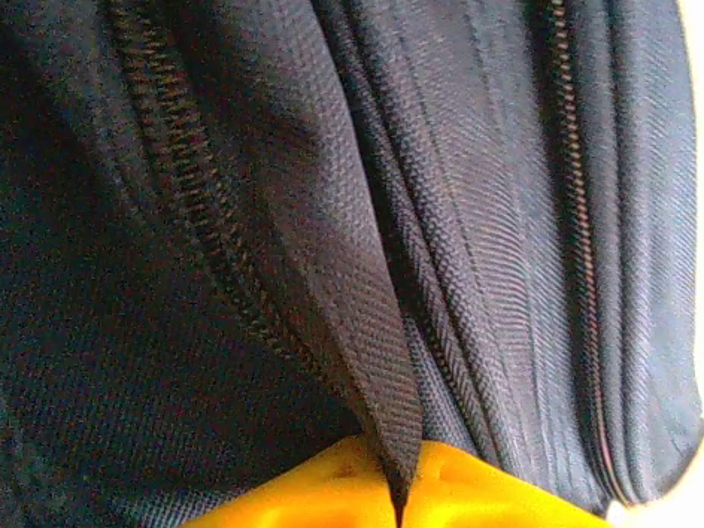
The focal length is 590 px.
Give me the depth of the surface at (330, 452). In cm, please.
Approximately 8.6 centimeters
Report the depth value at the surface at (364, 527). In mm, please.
Approximately 67 millimeters
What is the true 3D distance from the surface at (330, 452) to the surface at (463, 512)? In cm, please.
Approximately 2.3 centimeters
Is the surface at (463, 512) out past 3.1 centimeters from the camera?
Yes
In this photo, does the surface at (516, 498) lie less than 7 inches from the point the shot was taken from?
Yes
